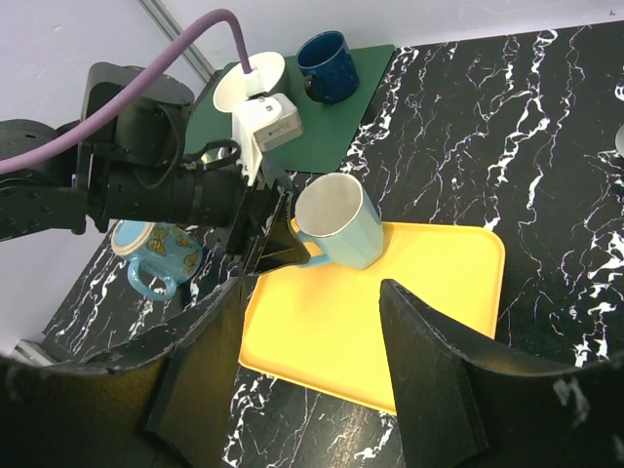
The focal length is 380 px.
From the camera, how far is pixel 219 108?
2.304 feet

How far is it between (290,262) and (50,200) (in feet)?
0.707

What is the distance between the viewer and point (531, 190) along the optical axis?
1.460 feet

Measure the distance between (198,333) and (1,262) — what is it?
2.602 ft

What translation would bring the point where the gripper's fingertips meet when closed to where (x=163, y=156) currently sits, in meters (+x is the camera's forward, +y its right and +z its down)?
(0.134, -0.112, -0.080)

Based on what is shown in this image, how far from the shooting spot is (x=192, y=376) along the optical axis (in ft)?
0.276

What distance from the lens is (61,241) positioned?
29.49 inches

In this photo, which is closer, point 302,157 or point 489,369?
point 489,369

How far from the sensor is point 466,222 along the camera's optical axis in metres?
0.460

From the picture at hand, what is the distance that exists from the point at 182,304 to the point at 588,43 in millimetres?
692

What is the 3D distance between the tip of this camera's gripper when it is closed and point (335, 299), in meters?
0.338

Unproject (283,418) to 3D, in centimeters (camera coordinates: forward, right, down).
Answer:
(43.6, -3.8, 20.7)

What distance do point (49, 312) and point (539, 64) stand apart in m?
0.959

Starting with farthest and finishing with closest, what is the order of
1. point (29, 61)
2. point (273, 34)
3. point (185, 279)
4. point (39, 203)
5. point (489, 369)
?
point (273, 34) → point (29, 61) → point (185, 279) → point (39, 203) → point (489, 369)

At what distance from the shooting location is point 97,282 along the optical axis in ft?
2.369

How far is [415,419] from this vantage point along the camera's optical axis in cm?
9.8

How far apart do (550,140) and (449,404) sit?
496mm

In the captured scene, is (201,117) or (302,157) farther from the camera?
(201,117)

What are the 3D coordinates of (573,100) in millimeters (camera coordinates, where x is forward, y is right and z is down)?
(479, 328, -175)

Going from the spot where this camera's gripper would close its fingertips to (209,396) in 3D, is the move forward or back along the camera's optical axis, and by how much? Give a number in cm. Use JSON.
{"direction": "back", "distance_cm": 5.3}

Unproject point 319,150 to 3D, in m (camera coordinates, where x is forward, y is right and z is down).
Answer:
(0.634, 0.006, -0.145)

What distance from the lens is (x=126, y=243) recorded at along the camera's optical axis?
54.5 centimetres

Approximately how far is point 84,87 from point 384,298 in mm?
838

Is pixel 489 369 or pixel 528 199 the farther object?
pixel 528 199

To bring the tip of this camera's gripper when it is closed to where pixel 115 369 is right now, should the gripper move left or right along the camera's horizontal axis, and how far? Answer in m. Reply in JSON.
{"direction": "left", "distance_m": 0.033}

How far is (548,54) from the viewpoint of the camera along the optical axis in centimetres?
53.4

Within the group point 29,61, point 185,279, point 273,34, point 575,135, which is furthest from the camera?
point 273,34
